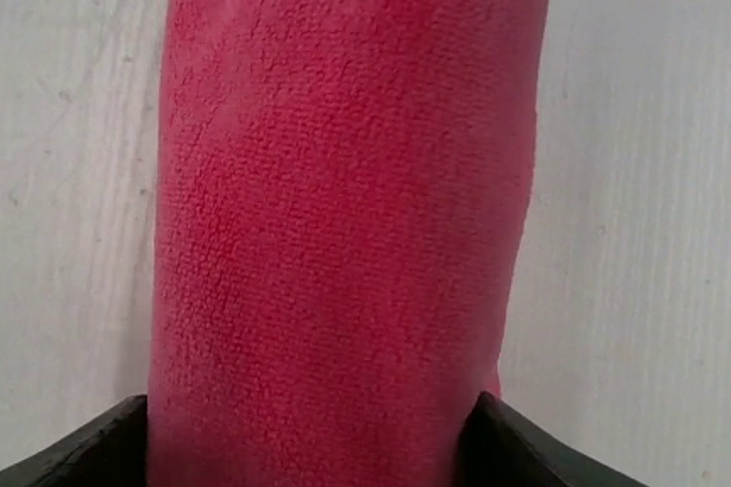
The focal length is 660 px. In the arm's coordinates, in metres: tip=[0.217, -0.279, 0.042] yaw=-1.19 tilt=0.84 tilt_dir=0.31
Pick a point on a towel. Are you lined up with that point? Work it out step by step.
Towel: pixel (354, 48)
Spot straight below the gripper: (311, 403)
Gap right in the image ≈ 0.006 m
Gap up in the image ≈ 0.066 m
Image right, in the arm's axes = (cos(yaw), sin(yaw)) = (cos(-1.19), sin(-1.19)) = (0.372, -0.928)
Image up, in the arm's axes = (-sin(yaw), cos(yaw)) = (0.928, 0.372)
Move = gap right * image right + gap up * image up = 0.006 * (0.372, -0.928) + 0.066 * (0.928, 0.372) = (0.063, 0.019) m
New position = tip + move = (0.217, -0.279) + (0.063, 0.019) = (0.280, -0.260) m
Length of the move = sqrt(0.063^2 + 0.019^2) = 0.066 m
Lined up (within 0.02 m)? 0.066 >= 0.02, so no
